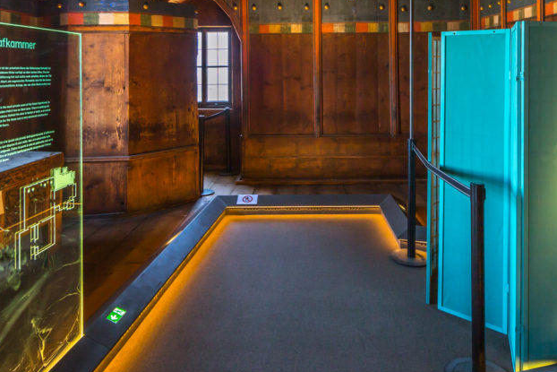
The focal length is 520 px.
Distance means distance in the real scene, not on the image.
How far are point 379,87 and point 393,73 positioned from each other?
301mm

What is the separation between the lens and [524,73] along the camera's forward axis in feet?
6.85

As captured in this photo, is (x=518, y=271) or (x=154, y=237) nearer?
(x=518, y=271)

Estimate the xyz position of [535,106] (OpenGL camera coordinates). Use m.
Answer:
(1.09, 0.34, -2.11)

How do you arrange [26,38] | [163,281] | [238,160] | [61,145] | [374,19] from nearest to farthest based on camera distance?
[26,38]
[61,145]
[163,281]
[374,19]
[238,160]

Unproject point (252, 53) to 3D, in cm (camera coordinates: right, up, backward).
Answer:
(-39, 201, -781)

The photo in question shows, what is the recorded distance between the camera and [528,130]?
6.93 ft

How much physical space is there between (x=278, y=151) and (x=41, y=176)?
5.93 meters

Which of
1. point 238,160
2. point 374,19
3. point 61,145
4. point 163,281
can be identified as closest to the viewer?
point 61,145

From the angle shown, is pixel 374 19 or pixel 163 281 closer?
pixel 163 281

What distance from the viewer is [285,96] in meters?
7.86

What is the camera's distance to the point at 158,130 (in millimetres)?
6099

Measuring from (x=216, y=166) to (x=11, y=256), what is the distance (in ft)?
25.0

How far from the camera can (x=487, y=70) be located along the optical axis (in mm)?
2413

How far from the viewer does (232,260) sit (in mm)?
4075

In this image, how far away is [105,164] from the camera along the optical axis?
578 centimetres

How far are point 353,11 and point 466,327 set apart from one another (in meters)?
5.97

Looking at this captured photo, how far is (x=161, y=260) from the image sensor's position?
12.4 feet

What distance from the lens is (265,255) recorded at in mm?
4200

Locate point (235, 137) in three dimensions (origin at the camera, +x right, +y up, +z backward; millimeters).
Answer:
(-769, 881, -9437)

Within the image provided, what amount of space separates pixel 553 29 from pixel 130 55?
15.2 ft

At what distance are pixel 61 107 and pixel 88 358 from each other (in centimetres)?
113
